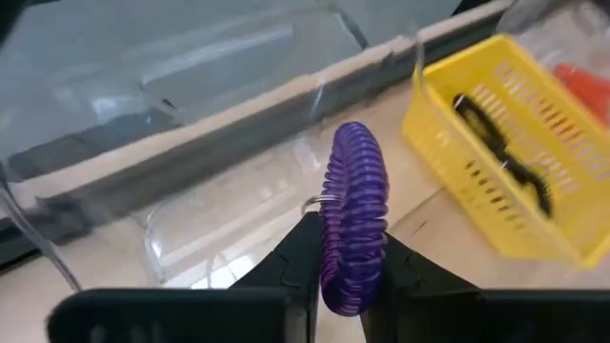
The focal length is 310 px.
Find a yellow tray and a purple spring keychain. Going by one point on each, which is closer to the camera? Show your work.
Yellow tray: pixel (558, 142), depth: about 24.7 cm
Purple spring keychain: pixel (346, 258), depth: about 7.1 cm
Comparison: 7.1 < 24.7
Closer: purple spring keychain
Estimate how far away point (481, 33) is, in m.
0.327
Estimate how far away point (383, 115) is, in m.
0.261
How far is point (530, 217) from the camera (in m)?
0.183
